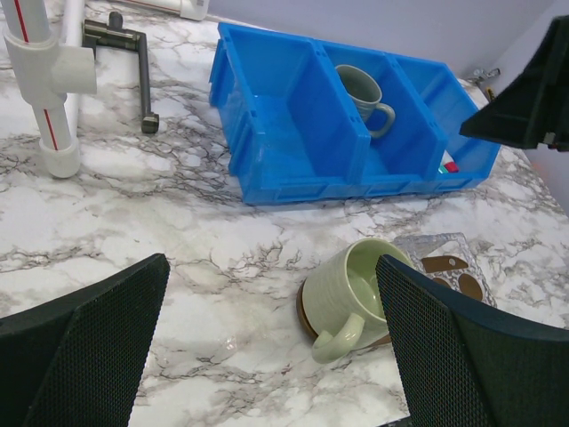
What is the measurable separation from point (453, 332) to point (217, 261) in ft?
1.16

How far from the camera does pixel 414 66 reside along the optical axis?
2.107 ft

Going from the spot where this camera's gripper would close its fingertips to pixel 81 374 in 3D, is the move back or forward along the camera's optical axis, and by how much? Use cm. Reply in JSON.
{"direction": "back", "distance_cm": 6.1}

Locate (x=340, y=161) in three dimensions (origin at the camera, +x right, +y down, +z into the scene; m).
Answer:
(0.074, -0.078, 0.486)

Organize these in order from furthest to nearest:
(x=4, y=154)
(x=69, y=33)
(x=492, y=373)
(x=69, y=33) → (x=4, y=154) → (x=492, y=373)

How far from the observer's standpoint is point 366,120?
23.34 inches

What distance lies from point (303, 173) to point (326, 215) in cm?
7.7

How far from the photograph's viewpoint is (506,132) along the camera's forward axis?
318 mm

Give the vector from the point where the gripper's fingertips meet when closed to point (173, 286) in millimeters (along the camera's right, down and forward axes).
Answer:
(-118, 56, 231)

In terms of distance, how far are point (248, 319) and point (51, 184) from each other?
0.27 metres

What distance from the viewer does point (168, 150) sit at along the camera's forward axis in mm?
470

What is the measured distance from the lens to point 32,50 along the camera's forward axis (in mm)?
259

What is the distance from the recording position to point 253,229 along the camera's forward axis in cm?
45.4

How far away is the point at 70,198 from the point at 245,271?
8.42 inches

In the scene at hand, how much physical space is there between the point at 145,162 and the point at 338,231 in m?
0.28

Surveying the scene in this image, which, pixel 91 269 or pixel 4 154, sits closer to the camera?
pixel 91 269

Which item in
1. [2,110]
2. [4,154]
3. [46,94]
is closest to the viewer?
[46,94]

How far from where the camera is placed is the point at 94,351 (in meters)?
0.09

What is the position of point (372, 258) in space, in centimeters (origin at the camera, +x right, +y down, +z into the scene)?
(9.7, 4.6, 39.4)

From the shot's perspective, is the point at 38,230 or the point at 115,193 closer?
the point at 38,230

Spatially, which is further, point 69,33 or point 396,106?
point 396,106

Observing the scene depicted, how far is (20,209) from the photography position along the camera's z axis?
14.26 inches

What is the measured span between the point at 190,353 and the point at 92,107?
346 mm

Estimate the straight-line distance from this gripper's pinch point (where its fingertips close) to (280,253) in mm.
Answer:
303

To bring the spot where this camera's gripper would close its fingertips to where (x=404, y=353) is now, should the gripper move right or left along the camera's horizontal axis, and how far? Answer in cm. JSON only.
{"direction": "right", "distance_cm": 4.6}

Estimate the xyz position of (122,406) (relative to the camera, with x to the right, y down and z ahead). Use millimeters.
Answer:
(-53, 60, 110)

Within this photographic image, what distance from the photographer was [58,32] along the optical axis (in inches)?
19.84
